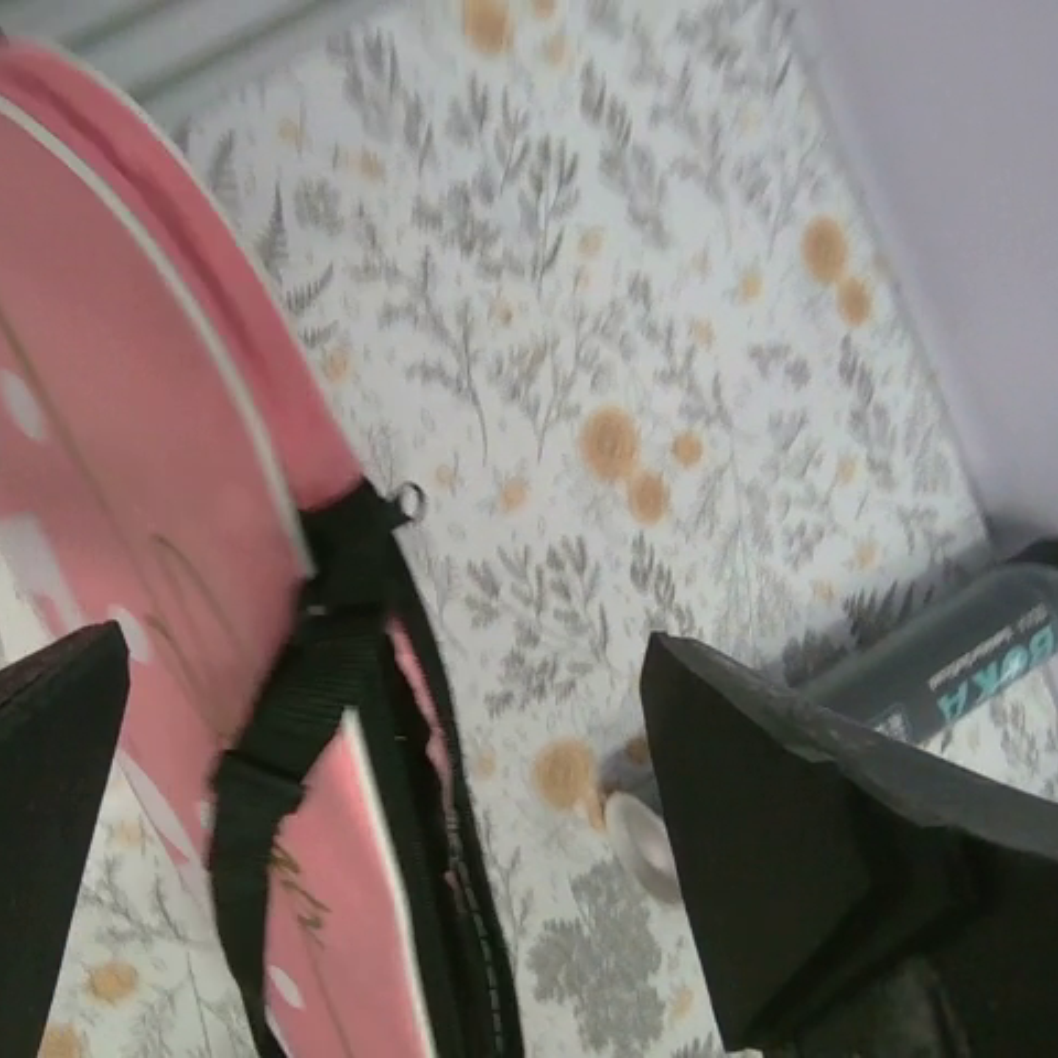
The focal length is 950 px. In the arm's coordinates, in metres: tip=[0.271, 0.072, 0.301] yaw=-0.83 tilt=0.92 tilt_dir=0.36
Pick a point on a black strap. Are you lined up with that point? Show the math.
Black strap: pixel (344, 556)
Where the gripper would land if lowered straight down: (99, 558)
Error right in the image: about 0.010 m
Error up in the image: about 0.014 m
Image right, in the arm's axes = (cos(yaw), sin(yaw)) = (cos(-0.83), sin(-0.83)) = (0.675, -0.738)
Image up, in the arm's axes = (-sin(yaw), cos(yaw)) = (0.738, 0.675)
Move = error right * image right + error up * image up = 0.010 * (0.675, -0.738) + 0.014 * (0.738, 0.675) = (0.017, 0.002) m
New position = tip + move = (0.271, 0.072) + (0.017, 0.002) = (0.288, 0.074) m
Length of the move = sqrt(0.017^2 + 0.002^2) = 0.017 m
Lined up (within 0.02 m)? 0.017 < 0.02, so yes
